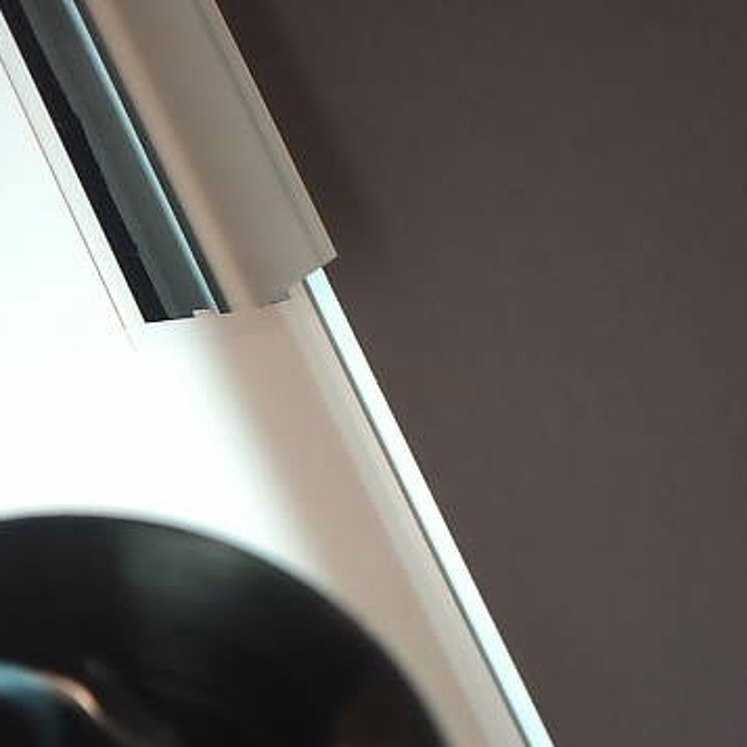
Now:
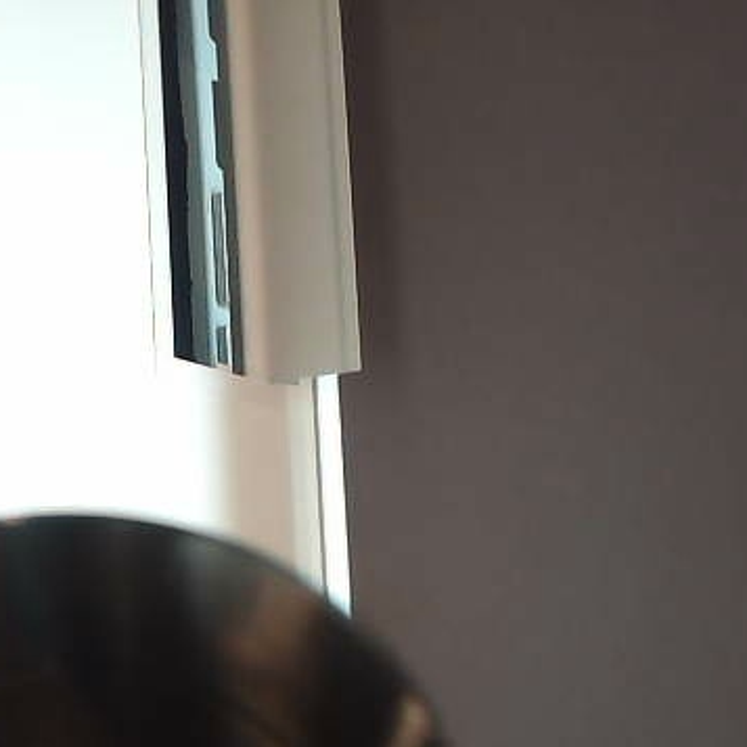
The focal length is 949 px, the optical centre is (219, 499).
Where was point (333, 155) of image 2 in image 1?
[226, 64]
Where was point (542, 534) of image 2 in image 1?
[580, 336]
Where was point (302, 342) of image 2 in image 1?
[273, 255]
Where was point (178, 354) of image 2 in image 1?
[150, 319]
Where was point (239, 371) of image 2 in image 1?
[224, 308]
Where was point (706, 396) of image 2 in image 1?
[684, 123]
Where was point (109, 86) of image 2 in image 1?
out of view
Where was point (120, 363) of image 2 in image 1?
[93, 351]
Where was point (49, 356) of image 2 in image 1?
[18, 373]
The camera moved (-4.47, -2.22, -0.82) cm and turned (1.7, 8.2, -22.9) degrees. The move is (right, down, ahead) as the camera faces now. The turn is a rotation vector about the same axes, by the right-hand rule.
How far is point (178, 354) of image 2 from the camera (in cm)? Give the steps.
In image 1: (150, 319)
Lens distortion: small
Corrected for the turn = (150, 319) rotated by (-1.7, -8.2, 22.9) degrees = (87, 305)
Shift in x = 87 − 178 = -91 px
Pixels from centre = 87 − 219 = -132 px
Depth = (focal length × move right − pixels from centre × move ahead) ÷ shift = (949 × (-4.47) − (-132) × (-0.82)) ÷ (-91) = (-4242.03 − 108.24) ÷ (-91) = -4350.27 ÷ (-91) = 47.8 cm
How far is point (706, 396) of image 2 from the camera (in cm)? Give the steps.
In image 1: (684, 123)
Lens distortion: small
Corrected for the turn = (684, 123) rotated by (-1.7, -8.2, 22.9) degrees = (620, 346)
Shift in x = 620 − 706 = -86 px
Pixels from centre = 620 − 219 = 401 px
Depth = (focal length × move right − pixels from centre × move ahead) ÷ shift = (949 × (-4.47) − 401 × (-0.82)) ÷ (-86) = (-4242.03 − (-328.82)) ÷ (-86) = -3913.21 ÷ (-86) = 45.5 cm
